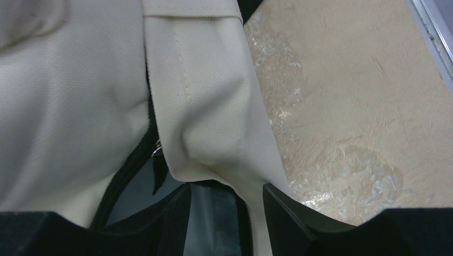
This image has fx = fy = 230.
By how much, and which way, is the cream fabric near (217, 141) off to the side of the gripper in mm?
left by 5 millimeters

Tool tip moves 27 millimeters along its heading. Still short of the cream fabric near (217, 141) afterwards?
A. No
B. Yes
A

